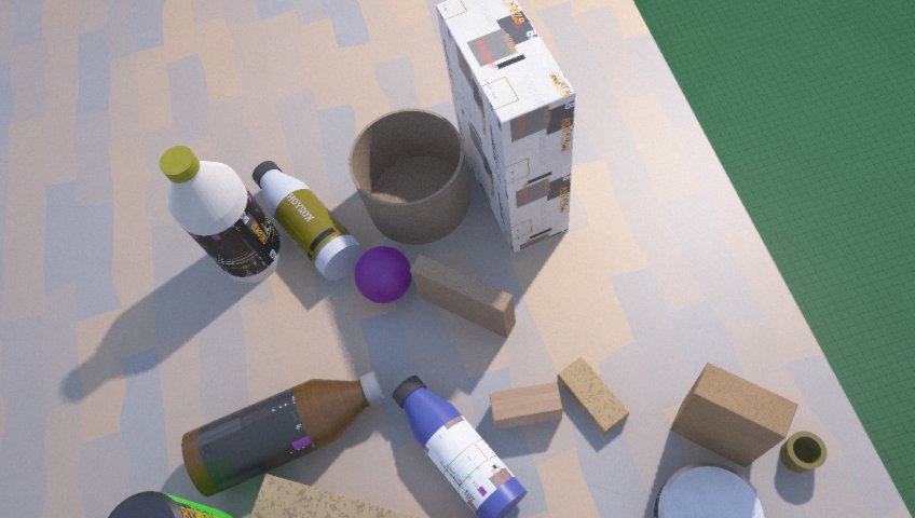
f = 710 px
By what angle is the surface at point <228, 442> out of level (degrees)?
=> 7°
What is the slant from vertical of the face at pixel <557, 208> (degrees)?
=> 0°
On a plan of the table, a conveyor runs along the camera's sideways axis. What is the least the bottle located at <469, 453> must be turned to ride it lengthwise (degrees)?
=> 50°
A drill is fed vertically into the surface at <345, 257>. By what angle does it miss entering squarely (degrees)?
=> 90°
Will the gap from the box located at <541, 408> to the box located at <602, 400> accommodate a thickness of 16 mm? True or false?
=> false
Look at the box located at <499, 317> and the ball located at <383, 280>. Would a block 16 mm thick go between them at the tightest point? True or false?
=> false
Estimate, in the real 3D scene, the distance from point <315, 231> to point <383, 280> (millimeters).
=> 93 mm
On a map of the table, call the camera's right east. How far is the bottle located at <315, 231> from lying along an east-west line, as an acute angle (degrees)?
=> 50°
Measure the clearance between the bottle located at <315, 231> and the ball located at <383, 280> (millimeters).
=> 12 mm
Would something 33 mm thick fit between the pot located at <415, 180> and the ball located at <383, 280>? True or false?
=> false
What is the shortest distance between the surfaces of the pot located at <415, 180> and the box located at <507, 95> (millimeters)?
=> 8 mm
